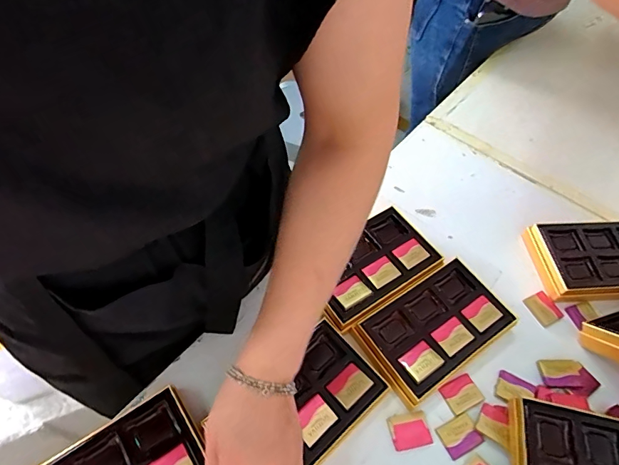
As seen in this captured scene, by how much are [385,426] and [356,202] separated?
0.26 metres

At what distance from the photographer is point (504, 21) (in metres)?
0.79

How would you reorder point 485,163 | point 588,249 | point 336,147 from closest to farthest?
1. point 336,147
2. point 588,249
3. point 485,163

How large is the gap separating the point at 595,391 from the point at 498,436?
0.14m

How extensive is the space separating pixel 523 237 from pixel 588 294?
106 millimetres

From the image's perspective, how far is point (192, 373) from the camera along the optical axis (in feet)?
1.47

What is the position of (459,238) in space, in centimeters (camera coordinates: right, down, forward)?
(21.1, 0.9, 58.2)

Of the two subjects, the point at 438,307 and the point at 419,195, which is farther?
the point at 419,195

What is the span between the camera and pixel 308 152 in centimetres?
31.0

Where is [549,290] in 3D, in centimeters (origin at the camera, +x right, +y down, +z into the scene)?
(30.9, 7.5, 53.4)

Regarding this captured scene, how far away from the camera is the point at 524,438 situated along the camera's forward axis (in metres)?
0.40

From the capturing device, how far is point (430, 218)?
601mm

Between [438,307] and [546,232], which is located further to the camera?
[546,232]

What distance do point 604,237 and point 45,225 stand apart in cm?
65.8

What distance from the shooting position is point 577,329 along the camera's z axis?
51.5 cm

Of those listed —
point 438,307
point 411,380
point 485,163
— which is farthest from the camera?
point 485,163

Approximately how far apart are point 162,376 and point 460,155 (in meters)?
0.56

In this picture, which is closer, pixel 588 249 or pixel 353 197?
pixel 353 197

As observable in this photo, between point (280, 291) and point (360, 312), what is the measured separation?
0.17 m

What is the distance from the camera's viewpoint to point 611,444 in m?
0.40

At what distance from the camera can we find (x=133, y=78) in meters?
0.12

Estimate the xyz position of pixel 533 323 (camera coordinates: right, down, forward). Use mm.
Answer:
(279, 113, 517)

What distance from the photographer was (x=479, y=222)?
608 mm
